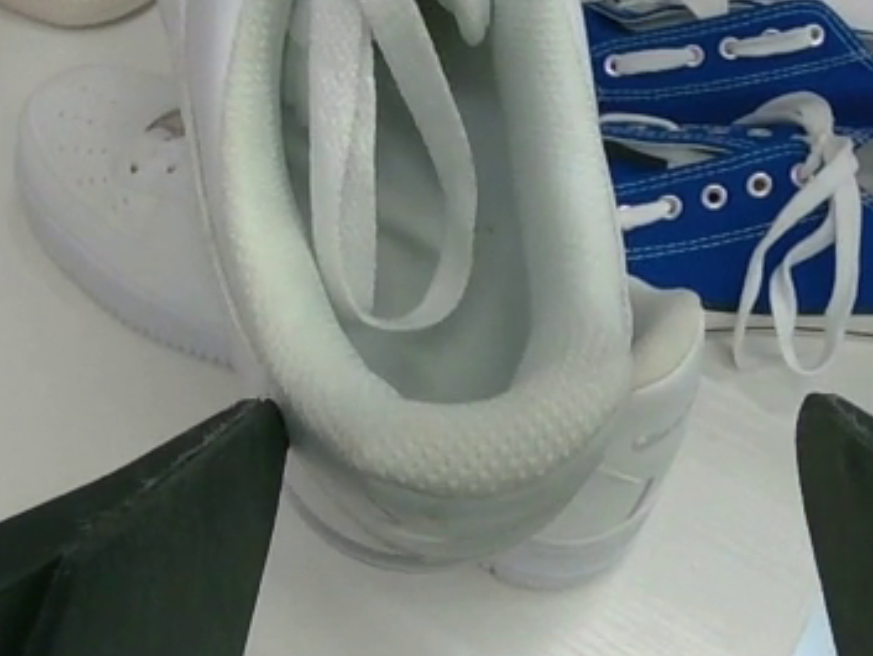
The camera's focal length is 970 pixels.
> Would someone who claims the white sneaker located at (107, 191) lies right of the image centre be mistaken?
yes
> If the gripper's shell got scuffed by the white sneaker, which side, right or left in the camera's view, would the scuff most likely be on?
left
